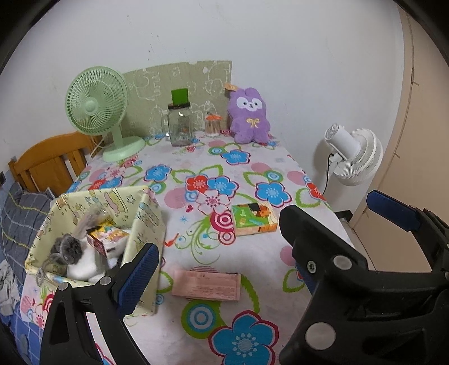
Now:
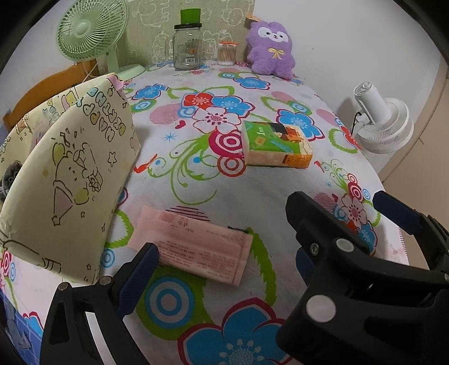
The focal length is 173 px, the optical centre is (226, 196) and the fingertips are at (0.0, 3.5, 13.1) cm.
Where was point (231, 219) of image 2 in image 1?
[230, 269]
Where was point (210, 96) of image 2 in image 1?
[205, 179]
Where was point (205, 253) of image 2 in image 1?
[218, 288]
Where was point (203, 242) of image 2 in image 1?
[216, 282]
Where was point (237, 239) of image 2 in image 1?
[233, 277]
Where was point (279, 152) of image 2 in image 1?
[255, 226]
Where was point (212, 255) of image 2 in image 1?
[222, 288]
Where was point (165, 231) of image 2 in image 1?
[194, 281]
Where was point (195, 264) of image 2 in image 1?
[214, 294]
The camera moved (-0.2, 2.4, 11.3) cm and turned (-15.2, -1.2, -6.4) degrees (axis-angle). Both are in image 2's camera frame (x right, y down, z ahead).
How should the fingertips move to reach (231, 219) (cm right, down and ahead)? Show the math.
Match in image 1: (230, 269)
Lens distortion: small
Corrected for the turn = (230, 269) rotated by (15.2, 1.2, 6.4) degrees = (228, 220)
Parallax in x = 228 - 231 = -3 px, too small to triangulate
Depth ≈ 14.0 cm
Right of the camera = (x - centre x) * depth / focal length = (231 - 226) * 14.0 / 173 = 0.4 cm
Down from the camera = (y - centre y) * depth / focal length = (219 - 196) * 14.0 / 173 = 1.9 cm
From the fingertips = (right, down, depth) - fingertips = (0.4, 1.9, 14.0) - (0.0, 3.5, 13.1) = (0.4, -1.6, 0.9) cm
Between the fingers? maybe
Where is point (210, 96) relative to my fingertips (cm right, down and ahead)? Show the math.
Match in image 1: (205, 179)
Lens distortion: too large to triangulate
Depth ≈ 26.1 cm
Right of the camera ≈ -2.7 cm
Down from the camera ≈ -17.1 cm
From the fingertips = (right, down, depth) - fingertips = (-2.7, -17.1, 26.1) - (0.0, 3.5, 13.1) = (-2.7, -20.6, 13.0) cm
Between the fingers? no
